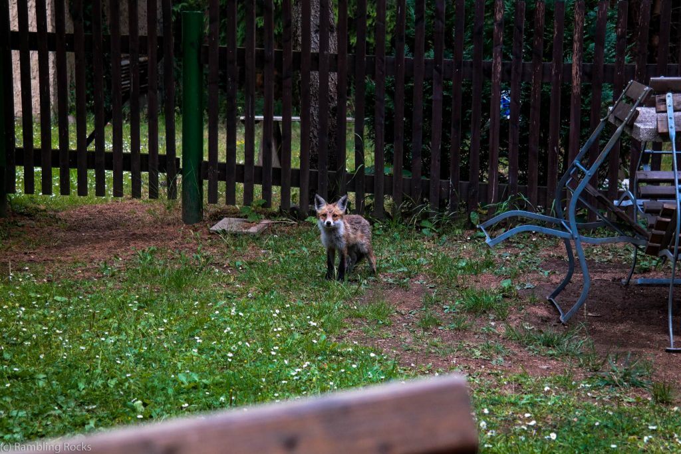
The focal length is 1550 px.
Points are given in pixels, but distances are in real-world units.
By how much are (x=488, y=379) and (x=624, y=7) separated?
23.3 ft

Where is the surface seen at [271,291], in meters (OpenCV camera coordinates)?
(-0.55, 0.51, 12.29)

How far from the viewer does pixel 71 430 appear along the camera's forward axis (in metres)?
7.25

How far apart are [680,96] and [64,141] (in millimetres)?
8504

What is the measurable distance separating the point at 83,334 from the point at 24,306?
1.49 metres

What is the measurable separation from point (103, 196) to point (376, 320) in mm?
7319

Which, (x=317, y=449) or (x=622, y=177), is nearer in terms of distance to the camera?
(x=317, y=449)

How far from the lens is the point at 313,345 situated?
9.73m

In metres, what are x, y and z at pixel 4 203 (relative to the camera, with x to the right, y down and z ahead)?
(-3.77, -0.27, 17.36)

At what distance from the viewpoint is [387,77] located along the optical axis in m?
17.7

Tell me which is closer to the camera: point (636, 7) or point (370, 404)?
point (370, 404)

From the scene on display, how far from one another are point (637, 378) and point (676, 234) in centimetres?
136

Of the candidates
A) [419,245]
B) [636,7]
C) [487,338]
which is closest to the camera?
[487,338]

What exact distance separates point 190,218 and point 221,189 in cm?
393

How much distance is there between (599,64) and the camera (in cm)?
1531

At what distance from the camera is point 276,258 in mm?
14164

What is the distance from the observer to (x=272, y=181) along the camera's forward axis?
55.5 feet

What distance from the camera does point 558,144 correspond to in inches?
621

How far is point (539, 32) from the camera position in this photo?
50.5ft

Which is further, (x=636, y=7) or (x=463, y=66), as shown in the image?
(x=636, y=7)

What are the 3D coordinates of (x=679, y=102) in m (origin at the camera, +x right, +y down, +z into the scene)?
(2.27, -0.84, 10.37)

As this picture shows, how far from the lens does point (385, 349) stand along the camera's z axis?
9.95 meters

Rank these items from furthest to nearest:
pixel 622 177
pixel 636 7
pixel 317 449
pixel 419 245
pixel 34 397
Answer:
pixel 636 7 → pixel 622 177 → pixel 419 245 → pixel 34 397 → pixel 317 449
